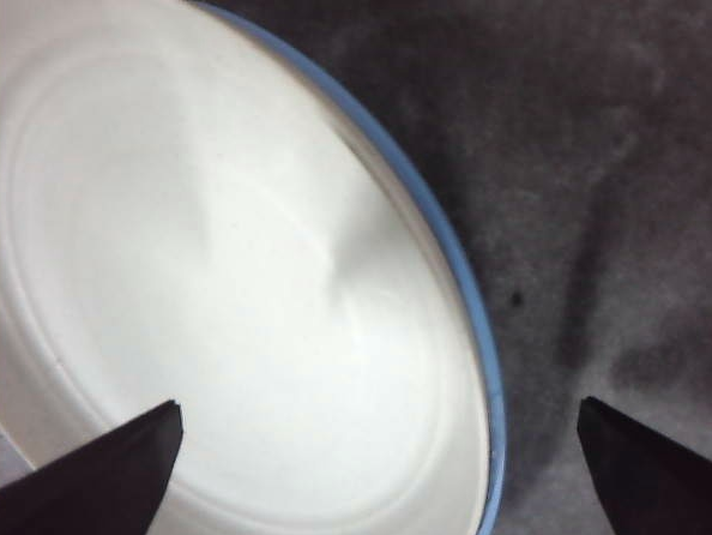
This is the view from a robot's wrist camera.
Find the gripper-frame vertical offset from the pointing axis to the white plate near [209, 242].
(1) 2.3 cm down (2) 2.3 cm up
(2) 2.3 cm up

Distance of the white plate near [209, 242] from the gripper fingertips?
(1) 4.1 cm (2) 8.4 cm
(2) 8.4 cm

